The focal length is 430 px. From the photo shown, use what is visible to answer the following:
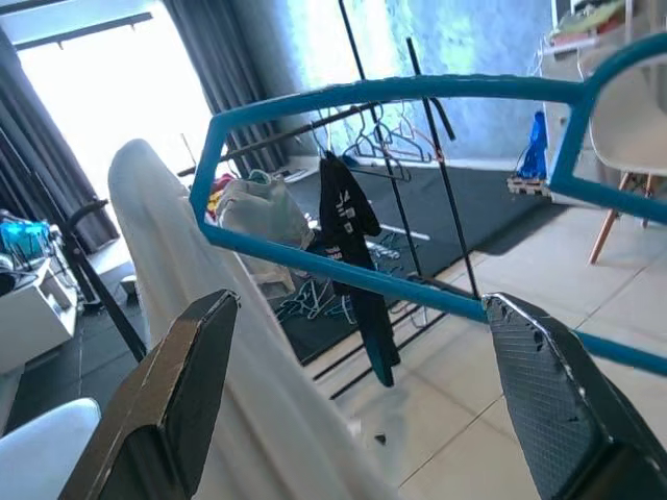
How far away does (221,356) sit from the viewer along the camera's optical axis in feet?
0.301

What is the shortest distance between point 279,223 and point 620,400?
102.7 cm

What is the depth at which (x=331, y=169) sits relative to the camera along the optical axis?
111.0 cm

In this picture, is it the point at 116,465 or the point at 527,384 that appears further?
the point at 527,384

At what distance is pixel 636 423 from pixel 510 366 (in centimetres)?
3.3

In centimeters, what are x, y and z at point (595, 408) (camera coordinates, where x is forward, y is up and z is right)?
(6.5, -2.5, 4.0)

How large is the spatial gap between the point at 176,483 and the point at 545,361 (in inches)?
2.70

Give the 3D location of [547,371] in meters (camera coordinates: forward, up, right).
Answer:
(0.079, -0.023, 0.039)

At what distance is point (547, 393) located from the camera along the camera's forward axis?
78 mm

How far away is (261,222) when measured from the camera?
3.321 ft

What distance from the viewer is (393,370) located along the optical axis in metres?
1.412

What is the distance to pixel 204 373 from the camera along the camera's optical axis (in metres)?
0.080

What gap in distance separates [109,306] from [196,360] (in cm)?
94.6

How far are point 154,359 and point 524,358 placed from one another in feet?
0.240

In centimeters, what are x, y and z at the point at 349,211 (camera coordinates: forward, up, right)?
(113.2, 9.1, 3.2)

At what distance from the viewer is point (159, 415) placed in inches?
2.58

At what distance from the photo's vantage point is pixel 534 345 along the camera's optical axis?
0.277 ft

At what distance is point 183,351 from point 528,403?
0.226 ft

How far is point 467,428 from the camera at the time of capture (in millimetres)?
1135
